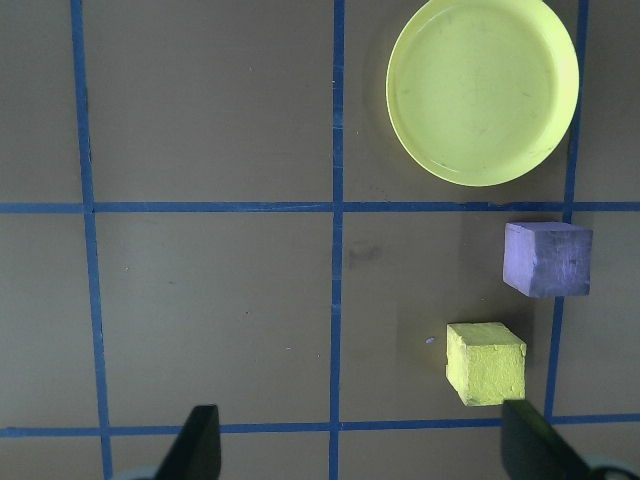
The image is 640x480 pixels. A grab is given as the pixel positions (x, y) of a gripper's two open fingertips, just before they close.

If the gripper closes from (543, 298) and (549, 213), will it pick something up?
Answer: Yes

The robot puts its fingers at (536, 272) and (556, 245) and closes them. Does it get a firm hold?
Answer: No

